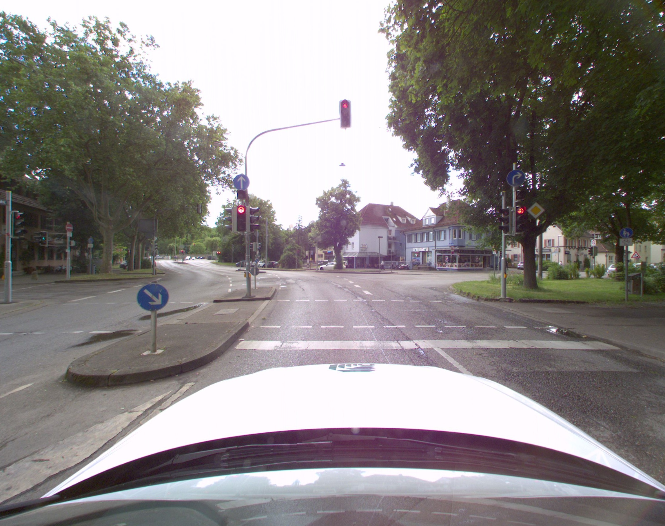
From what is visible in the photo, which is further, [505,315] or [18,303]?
[18,303]

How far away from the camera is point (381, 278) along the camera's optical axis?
78.4ft

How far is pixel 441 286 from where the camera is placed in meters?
16.4

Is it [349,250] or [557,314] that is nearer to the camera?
[557,314]

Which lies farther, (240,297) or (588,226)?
(588,226)

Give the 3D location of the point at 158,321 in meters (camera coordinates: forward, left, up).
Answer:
(7.63, 4.50, -1.49)

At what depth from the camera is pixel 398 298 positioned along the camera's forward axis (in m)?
10.7

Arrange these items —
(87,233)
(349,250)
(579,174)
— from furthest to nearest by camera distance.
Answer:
1. (349,250)
2. (87,233)
3. (579,174)

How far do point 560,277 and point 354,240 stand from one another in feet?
125

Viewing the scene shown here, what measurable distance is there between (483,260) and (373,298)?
4015cm

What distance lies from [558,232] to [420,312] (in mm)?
55812

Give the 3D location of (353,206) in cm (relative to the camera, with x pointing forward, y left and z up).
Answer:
(3467, -269, 699)

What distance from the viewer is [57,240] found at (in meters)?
29.2

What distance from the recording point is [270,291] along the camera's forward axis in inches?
484

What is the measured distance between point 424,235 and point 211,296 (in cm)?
4332

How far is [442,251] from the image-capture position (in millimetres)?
44868

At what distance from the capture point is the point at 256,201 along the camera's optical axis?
72.9 m

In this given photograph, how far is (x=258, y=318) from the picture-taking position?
23.5 feet

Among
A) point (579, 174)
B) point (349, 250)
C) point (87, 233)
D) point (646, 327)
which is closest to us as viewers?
point (646, 327)

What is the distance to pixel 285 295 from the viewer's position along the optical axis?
1177cm

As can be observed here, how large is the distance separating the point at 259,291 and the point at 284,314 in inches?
201

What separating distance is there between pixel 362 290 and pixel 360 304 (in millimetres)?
4038

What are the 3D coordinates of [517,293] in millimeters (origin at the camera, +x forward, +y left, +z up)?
(11627, -7935, -1298)
